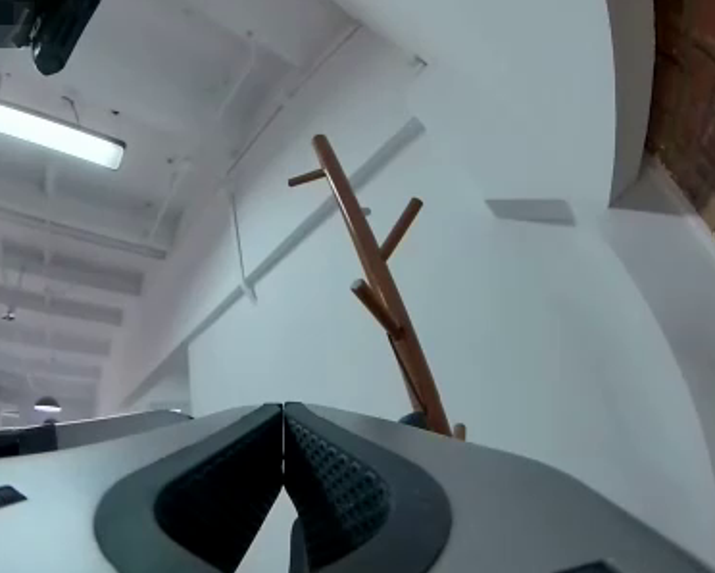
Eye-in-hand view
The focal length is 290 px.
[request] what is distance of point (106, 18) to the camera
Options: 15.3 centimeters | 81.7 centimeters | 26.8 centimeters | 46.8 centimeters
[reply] 81.7 centimeters
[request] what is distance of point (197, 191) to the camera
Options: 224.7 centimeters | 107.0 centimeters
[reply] 224.7 centimeters
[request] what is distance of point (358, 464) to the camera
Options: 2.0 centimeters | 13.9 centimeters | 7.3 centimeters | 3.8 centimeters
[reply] 7.3 centimeters
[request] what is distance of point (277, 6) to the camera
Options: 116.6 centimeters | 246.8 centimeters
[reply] 116.6 centimeters
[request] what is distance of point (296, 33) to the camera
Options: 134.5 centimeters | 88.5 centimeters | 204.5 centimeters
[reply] 134.5 centimeters
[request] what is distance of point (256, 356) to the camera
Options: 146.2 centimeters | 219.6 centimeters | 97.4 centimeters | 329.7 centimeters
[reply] 146.2 centimeters
